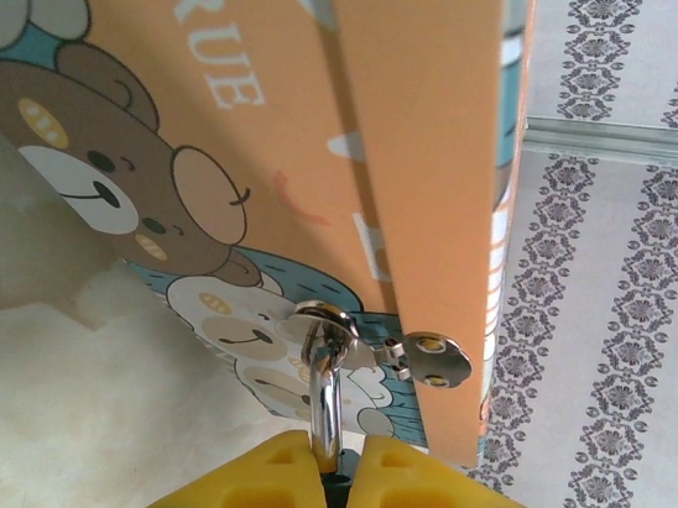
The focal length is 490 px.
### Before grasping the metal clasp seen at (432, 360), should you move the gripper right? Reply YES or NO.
YES.

